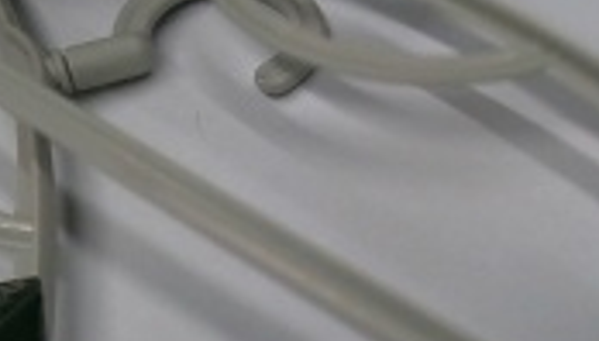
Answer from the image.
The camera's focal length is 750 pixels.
In this photo, of the point at (222, 105) and the point at (339, 215), the more distant one is the point at (222, 105).
In this photo, of the point at (325, 25) and the point at (449, 208), the more distant one is the point at (325, 25).
In this image, the depth of the point at (104, 98) is roughly 23.4 cm.
